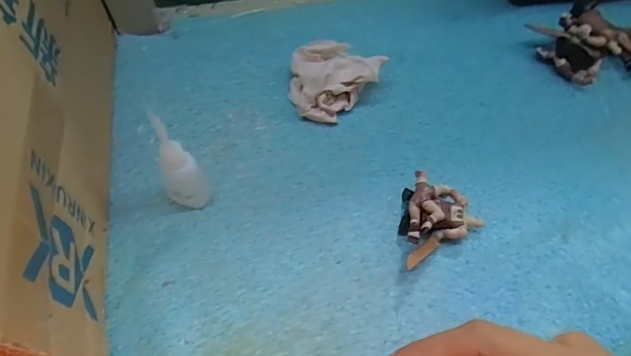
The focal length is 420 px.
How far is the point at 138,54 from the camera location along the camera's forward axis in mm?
414

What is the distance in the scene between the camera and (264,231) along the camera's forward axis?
322 mm

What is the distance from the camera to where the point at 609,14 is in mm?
464

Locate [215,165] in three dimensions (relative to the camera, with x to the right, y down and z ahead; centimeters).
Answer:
(-8.3, -1.0, 35.0)

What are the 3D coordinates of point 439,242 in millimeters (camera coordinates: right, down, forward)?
(94, 49, 320)

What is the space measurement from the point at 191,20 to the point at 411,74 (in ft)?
0.781

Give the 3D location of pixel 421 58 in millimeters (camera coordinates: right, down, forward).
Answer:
(107, -120, 424)

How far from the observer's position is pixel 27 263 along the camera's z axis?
0.628ft

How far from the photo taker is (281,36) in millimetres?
433

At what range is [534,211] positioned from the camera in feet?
1.093

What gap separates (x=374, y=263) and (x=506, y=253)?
10.1cm

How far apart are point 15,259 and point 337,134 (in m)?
0.252

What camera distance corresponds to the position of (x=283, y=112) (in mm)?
383

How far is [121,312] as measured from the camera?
0.945 ft

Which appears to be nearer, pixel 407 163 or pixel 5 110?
pixel 5 110

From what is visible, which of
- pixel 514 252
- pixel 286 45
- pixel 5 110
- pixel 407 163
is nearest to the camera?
pixel 5 110

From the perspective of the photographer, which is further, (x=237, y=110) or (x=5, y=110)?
(x=237, y=110)

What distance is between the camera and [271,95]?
39.2 centimetres

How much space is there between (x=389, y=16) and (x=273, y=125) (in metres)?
0.191

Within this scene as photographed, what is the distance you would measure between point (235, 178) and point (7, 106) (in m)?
0.169

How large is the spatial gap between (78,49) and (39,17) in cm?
6.6

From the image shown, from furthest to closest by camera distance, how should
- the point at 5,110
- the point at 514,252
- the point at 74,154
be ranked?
the point at 514,252
the point at 74,154
the point at 5,110

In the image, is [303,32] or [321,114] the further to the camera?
[303,32]
